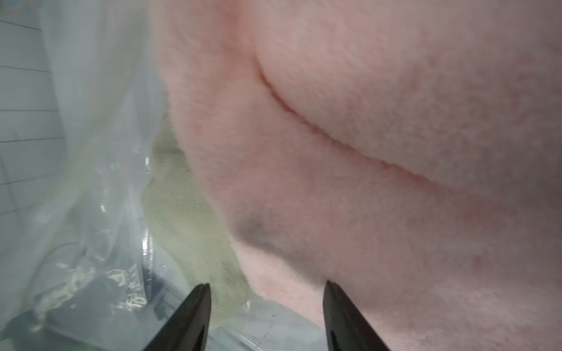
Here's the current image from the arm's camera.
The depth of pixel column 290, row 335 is 8.4 in.
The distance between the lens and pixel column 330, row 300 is 3.4 in.
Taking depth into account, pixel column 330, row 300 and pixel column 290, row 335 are 6.5 in apart.
